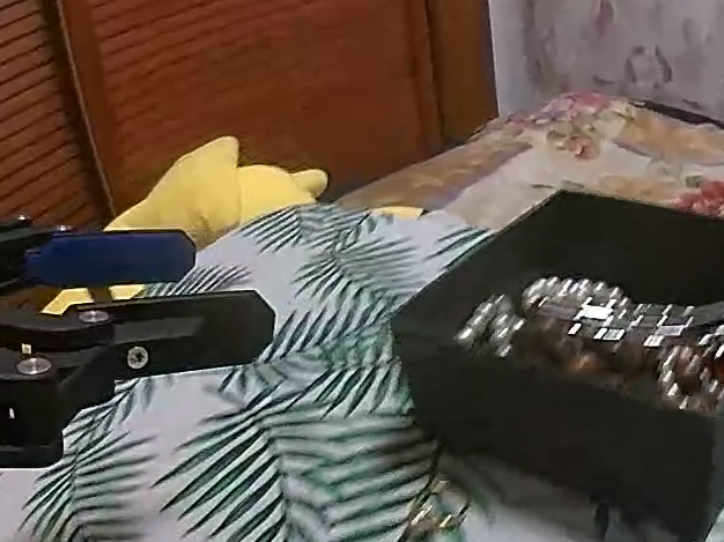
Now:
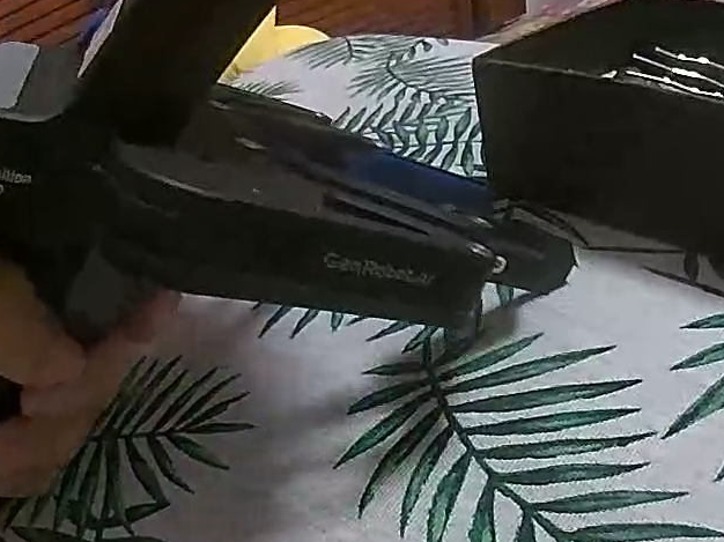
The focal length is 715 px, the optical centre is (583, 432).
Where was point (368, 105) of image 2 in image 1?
[311, 309]
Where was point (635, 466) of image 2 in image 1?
out of view
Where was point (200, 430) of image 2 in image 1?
out of view
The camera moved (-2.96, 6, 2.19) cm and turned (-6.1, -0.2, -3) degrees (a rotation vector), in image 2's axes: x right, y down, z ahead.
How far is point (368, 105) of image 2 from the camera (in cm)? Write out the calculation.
In image 1: (311, 309)
Lens distortion: too large to triangulate
Depth by eye ~ 34.5 cm
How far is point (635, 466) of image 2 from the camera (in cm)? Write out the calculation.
In image 1: out of view, so can't triangulate
Depth by eye ~ 17.4 cm
